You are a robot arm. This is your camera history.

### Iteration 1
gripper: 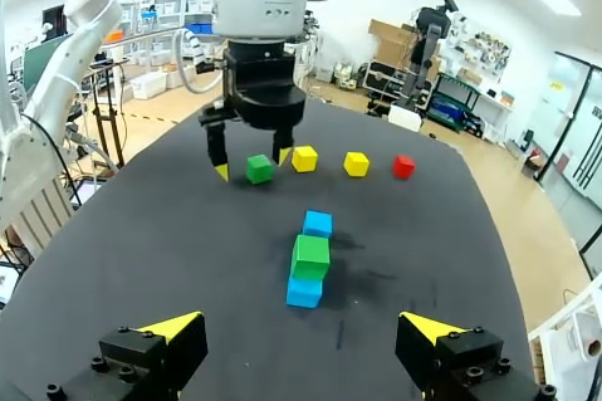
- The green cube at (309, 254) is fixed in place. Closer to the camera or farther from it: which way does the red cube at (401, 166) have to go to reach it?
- closer

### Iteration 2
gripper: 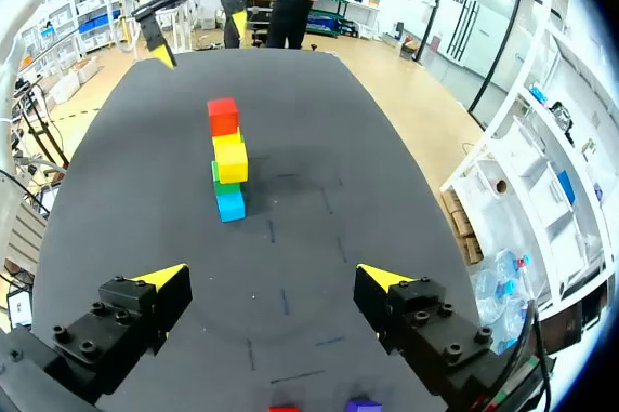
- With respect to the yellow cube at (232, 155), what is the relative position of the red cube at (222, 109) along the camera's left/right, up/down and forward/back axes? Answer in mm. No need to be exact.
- left by 12 millimeters, up by 50 millimeters, back by 1 millimeter
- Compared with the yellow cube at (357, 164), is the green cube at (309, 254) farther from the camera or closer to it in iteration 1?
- closer
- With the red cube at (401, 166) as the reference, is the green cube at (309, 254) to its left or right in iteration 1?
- left
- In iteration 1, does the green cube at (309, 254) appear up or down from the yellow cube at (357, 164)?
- down
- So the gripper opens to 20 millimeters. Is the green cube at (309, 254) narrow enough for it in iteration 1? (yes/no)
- no
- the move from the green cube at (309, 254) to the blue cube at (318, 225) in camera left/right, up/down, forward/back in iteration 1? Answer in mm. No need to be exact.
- right by 10 millimeters, up by 25 millimeters, forward by 71 millimeters
